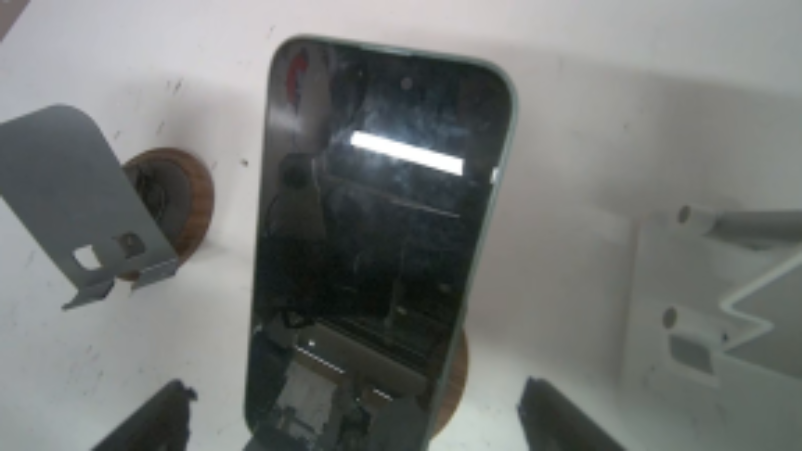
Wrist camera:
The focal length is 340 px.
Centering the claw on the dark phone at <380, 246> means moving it 0.8cm right and 3.1cm up.
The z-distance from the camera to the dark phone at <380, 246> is 10.2cm.
